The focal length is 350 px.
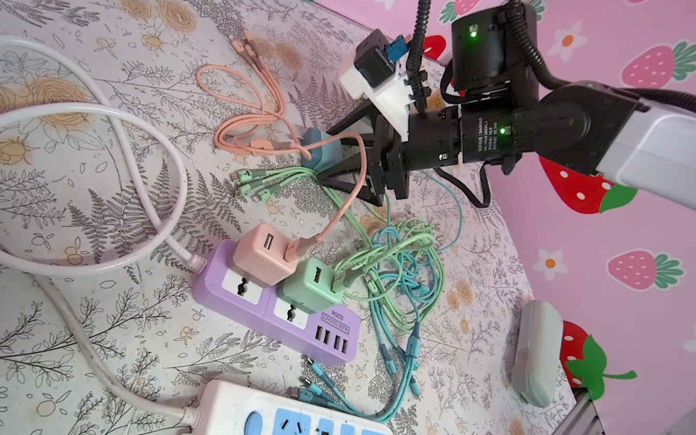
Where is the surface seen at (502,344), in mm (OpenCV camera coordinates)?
(249, 196, 570)

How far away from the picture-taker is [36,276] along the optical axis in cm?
21.3

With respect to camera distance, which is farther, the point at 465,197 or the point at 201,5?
the point at 465,197

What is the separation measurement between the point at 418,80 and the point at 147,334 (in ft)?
1.017

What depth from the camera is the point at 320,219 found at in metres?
0.412

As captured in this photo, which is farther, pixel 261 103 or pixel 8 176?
pixel 261 103

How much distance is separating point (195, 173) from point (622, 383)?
0.814m

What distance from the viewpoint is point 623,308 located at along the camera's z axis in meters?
0.671

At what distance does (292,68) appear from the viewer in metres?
0.487

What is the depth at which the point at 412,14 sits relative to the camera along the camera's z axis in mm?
738

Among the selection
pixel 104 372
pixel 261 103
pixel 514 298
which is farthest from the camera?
pixel 514 298

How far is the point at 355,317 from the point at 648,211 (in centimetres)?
60.2

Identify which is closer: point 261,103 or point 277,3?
point 261,103

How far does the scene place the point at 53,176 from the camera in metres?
0.250

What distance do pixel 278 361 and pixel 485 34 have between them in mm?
331

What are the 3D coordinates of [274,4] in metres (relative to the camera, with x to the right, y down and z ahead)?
(-0.106, -0.277, 0.519)

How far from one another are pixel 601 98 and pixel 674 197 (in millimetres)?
95

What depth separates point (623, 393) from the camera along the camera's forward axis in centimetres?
66.8

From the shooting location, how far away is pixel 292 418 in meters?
0.265

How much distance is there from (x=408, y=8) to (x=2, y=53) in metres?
0.643

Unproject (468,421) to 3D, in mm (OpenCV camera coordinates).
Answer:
(156, 251, 444)

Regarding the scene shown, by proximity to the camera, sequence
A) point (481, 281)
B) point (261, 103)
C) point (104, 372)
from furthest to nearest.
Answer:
point (481, 281) → point (261, 103) → point (104, 372)

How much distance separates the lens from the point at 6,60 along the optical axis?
0.262 m
